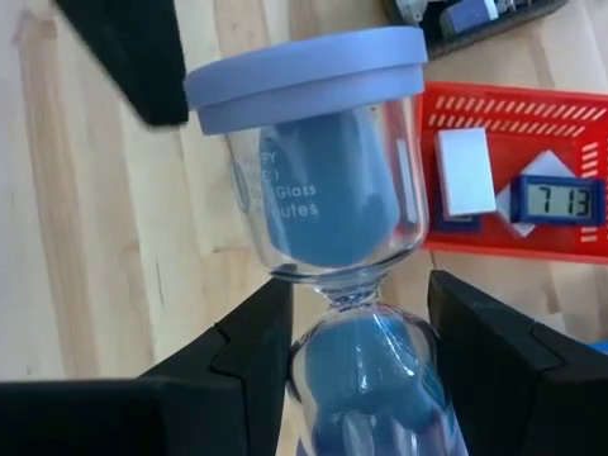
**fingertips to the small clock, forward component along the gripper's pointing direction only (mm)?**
184

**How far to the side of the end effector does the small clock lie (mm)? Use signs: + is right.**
150

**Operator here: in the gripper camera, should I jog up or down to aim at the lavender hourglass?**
up

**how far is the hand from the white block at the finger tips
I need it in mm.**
211

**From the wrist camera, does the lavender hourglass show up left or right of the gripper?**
left

